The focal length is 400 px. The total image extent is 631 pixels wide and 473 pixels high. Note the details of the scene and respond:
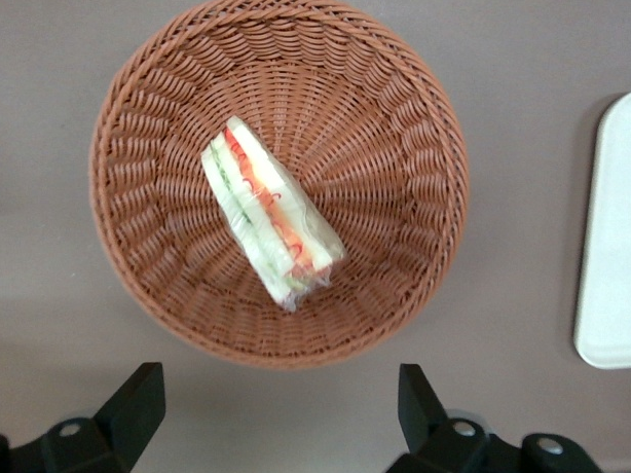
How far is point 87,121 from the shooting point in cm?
34.4

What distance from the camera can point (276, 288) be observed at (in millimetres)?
248

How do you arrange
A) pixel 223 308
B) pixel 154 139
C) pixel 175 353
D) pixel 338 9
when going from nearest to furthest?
pixel 338 9, pixel 154 139, pixel 223 308, pixel 175 353

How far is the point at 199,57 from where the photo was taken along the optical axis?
0.974 feet

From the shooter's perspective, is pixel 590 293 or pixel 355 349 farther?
pixel 590 293

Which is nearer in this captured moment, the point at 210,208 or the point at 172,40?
the point at 172,40

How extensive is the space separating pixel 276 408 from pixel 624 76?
0.444 meters

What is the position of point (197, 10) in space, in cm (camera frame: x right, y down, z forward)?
(-7.9, -15.2, 26.9)

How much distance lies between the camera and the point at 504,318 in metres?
0.393

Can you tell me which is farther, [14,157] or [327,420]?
[327,420]

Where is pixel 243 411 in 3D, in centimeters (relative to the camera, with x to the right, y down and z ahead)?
(-7.8, 18.8, 42.4)

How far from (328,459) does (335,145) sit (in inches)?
13.46

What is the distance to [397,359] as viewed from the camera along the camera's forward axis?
1.331 ft

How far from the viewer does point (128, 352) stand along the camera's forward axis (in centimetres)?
40.5

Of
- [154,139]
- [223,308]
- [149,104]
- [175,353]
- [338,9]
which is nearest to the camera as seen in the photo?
[338,9]

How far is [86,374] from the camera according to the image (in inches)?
16.21

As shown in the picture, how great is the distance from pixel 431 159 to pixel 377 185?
0.051 m

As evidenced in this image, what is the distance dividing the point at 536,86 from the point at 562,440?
0.323m

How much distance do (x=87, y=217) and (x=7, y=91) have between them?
0.120 m

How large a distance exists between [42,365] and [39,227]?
0.150m

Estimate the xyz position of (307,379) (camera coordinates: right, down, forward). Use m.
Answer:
(-0.008, 0.150, 0.413)

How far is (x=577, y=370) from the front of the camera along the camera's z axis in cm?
40.9

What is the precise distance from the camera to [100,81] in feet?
1.098
